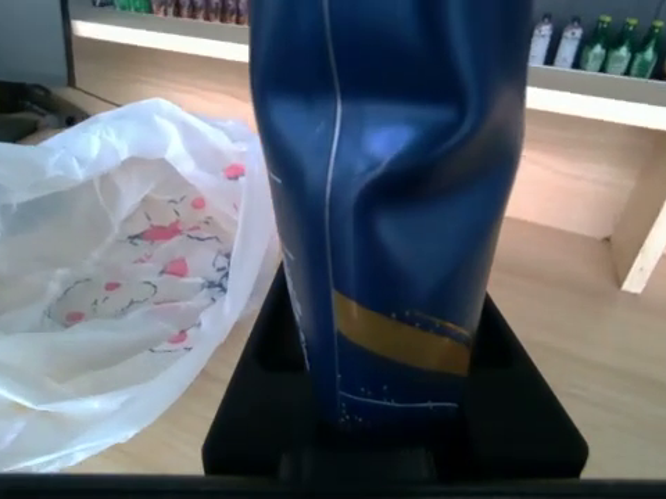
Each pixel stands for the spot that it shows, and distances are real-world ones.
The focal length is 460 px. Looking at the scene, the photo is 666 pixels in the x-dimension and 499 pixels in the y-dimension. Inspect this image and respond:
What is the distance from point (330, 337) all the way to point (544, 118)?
1.686 ft

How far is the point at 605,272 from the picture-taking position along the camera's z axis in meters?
0.47

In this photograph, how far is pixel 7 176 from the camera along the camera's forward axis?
1.150ft

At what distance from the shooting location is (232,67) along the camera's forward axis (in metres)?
0.62

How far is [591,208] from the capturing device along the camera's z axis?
52.3 centimetres

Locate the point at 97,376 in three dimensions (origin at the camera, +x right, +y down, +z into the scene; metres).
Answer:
(-0.152, 0.082, 0.294)

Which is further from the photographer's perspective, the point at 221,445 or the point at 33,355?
the point at 33,355

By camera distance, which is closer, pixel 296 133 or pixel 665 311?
pixel 296 133

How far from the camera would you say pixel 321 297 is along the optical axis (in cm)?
6.1

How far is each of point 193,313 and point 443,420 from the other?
0.32m

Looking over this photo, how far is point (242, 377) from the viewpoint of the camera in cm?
7.8

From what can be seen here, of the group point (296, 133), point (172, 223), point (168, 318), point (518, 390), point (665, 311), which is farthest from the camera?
point (172, 223)

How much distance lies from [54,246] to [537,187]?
518mm

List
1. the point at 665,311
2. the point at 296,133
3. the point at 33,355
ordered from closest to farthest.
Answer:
1. the point at 296,133
2. the point at 33,355
3. the point at 665,311

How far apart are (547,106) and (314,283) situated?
1.395 feet

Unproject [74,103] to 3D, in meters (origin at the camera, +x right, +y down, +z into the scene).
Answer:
(-0.443, -0.250, 0.778)

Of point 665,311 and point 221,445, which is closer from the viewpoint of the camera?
point 221,445

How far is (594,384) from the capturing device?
0.35 m

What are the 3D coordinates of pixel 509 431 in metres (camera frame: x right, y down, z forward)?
(0.027, 0.028, 0.069)

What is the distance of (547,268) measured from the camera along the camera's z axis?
0.48 metres

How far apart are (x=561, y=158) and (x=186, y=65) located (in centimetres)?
51.4

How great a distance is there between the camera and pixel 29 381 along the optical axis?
26.9 cm

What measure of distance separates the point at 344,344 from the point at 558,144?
0.52 metres
